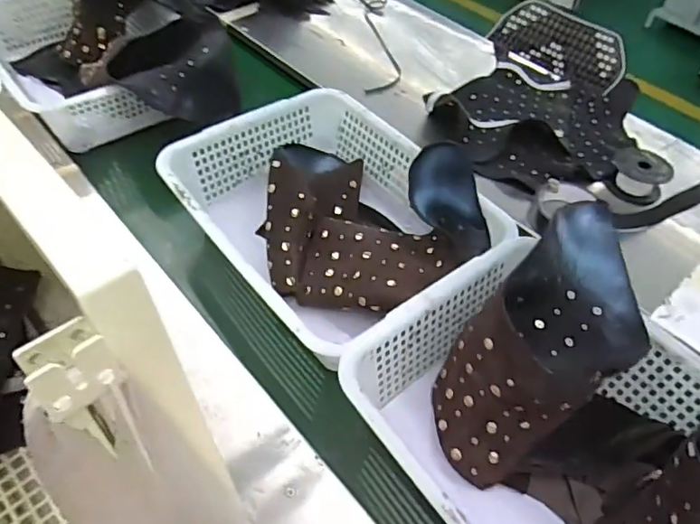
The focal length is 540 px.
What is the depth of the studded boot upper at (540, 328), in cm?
53.5
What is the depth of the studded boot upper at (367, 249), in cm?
68.1
